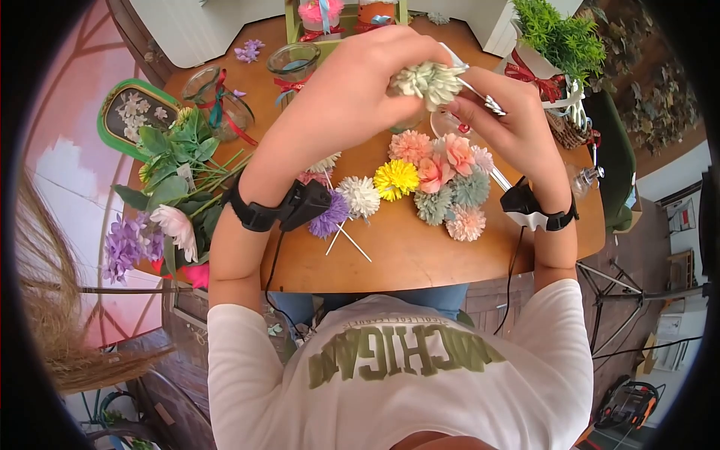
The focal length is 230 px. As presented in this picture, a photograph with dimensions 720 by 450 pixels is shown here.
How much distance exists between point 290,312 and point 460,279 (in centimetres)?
43.6

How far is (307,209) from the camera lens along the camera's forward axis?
0.707 feet

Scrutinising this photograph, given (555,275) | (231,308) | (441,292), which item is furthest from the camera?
(441,292)

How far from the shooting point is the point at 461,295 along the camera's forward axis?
56.9 cm

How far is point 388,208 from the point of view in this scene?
0.338m

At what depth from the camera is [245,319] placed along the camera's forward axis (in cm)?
20.8

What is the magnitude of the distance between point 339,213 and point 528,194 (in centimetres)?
24.1

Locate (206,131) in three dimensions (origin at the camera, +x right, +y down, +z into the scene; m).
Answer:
(-0.319, -0.184, 0.344)

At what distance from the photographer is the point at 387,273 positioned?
333mm

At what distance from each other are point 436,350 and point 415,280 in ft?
0.412

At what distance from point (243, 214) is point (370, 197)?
0.582 feet

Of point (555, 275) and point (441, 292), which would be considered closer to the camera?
point (555, 275)

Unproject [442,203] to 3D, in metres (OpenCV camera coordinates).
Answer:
(0.101, -0.028, 0.302)

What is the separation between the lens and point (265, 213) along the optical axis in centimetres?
18.4

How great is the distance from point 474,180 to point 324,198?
0.703ft

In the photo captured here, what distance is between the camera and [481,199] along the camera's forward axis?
0.310 meters

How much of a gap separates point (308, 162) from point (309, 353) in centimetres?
22.9

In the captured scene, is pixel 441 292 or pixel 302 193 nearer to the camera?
pixel 302 193

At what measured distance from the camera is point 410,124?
342 millimetres

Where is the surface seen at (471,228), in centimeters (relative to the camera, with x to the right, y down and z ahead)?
(14.8, 0.6, 30.6)

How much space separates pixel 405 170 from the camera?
1.003 ft

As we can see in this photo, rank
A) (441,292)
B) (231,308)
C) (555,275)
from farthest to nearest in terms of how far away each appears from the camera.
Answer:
(441,292) > (555,275) > (231,308)
